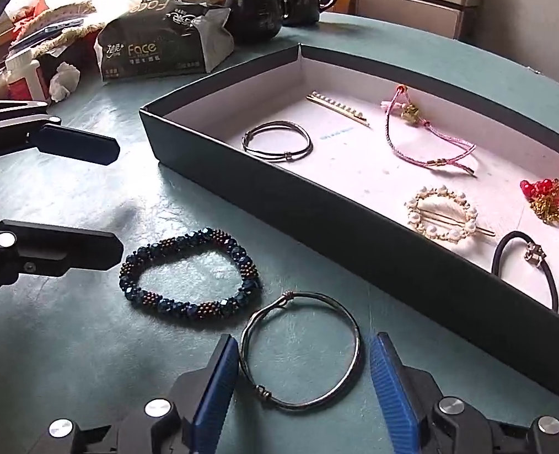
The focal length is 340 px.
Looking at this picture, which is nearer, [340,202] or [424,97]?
[340,202]

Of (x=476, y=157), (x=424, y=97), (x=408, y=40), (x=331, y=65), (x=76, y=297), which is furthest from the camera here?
(x=408, y=40)

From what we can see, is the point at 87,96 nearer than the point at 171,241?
No

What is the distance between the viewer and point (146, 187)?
0.207 meters

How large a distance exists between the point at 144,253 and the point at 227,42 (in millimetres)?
342

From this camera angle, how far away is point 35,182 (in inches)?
9.10

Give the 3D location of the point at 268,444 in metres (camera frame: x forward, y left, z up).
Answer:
(0.101, 0.005, -0.075)

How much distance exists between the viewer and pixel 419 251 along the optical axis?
0.114 metres

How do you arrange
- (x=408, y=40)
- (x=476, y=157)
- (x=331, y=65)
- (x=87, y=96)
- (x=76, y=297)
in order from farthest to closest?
(x=408, y=40) > (x=87, y=96) > (x=331, y=65) > (x=476, y=157) > (x=76, y=297)

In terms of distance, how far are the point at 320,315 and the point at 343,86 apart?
0.720 feet

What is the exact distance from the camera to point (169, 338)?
0.133 metres

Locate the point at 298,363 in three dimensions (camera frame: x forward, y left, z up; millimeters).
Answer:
(123, -7, -52)

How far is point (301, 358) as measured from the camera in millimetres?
124

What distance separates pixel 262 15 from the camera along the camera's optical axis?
0.391 m

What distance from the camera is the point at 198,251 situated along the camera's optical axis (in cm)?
16.6

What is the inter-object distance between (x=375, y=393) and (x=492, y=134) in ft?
0.683

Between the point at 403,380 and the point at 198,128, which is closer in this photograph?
the point at 403,380

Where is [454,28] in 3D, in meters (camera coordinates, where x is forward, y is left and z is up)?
(0.862, -0.550, 0.668)

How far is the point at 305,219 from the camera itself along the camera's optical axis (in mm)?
151

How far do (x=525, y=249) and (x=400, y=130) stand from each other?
0.129 metres

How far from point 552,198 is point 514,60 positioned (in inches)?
52.18

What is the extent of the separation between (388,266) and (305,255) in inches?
1.70

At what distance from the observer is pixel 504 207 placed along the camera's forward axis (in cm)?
17.5
